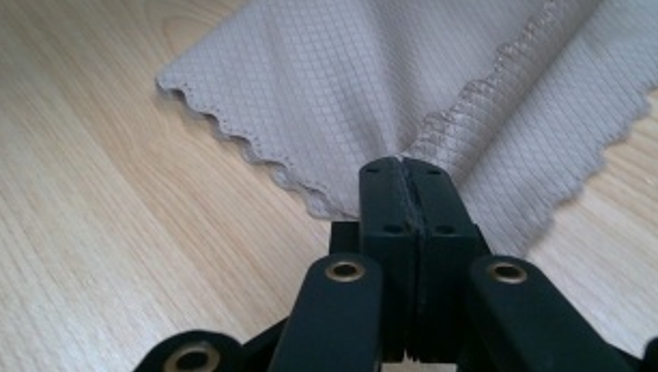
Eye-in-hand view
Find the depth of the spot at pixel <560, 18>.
15.0 centimeters

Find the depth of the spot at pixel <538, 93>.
13.4 centimeters

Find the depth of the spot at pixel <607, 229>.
11.7 centimeters

